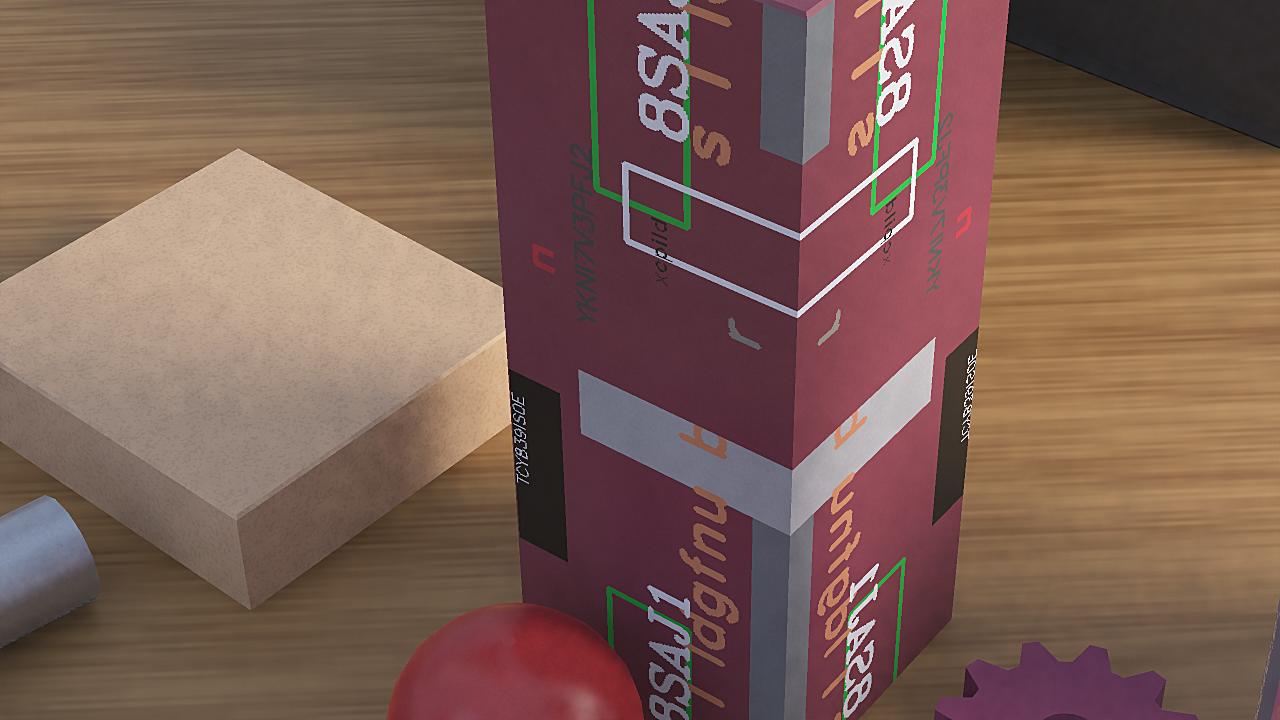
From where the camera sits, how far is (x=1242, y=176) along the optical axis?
687mm

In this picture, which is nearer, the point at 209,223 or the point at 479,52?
the point at 209,223

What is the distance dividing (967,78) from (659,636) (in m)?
0.137

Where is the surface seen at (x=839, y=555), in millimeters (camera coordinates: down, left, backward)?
(40, -40, -479)

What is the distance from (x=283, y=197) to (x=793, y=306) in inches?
9.70

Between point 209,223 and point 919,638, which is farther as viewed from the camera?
point 209,223

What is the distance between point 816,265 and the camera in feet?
1.383

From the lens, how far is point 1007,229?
668 mm

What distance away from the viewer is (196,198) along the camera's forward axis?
2.079 ft

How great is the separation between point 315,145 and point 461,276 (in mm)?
123

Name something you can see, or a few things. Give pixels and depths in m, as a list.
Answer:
- box (249,371): 0.575 m

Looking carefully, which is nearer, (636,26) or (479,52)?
(636,26)

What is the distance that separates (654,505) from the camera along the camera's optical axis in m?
0.478

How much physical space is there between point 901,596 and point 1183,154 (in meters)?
0.236

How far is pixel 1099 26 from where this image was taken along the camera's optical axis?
71.2cm

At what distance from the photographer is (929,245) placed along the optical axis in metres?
0.458

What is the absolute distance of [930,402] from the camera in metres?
0.488

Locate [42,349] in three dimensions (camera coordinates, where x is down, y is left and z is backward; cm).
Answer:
(-0.3, 14.7, -58.3)
